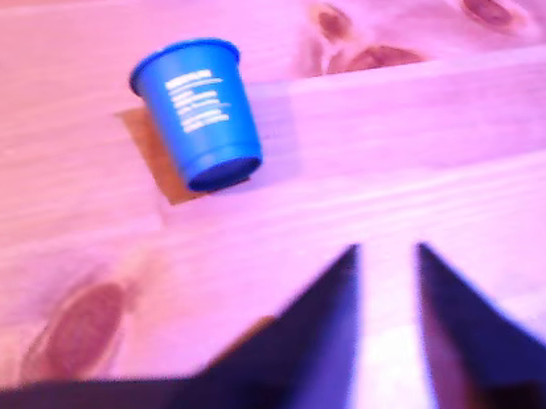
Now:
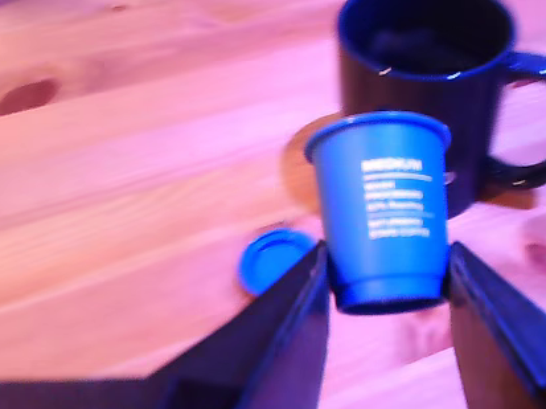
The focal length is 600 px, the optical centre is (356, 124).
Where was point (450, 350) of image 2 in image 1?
[356, 73]
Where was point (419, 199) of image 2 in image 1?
moved
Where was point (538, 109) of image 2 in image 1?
out of view
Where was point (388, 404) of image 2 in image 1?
[273, 111]
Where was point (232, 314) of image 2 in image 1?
out of view
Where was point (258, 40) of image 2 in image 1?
out of view
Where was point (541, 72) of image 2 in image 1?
out of view
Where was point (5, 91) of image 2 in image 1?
out of view
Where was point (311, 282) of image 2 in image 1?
on the gripper
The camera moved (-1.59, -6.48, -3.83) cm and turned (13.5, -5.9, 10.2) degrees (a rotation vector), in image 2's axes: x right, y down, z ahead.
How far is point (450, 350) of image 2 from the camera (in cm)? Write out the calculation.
Same point in image 1: (356, 73)
Lens distortion: small
With the camera's turn undone = (356, 73) rotated by (-13.5, 5.9, -10.2) degrees = (422, 210)
Parallax in y = 210 - 350 = -140 px
Pixels from centre = 210 - 124 = 86 px
Depth = (focal length * move down - pixels from centre * move ahead) / parallax = (600 * (-6.48) - 86 * (-3.83)) / (-140) = (-3888 - (-329.38)) / (-140) = -3558.62 / (-140) = 25.4 cm
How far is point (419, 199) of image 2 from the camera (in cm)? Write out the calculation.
Same point in image 1: it moved, so can't triangulate
Estimated depth: about 12.0 cm
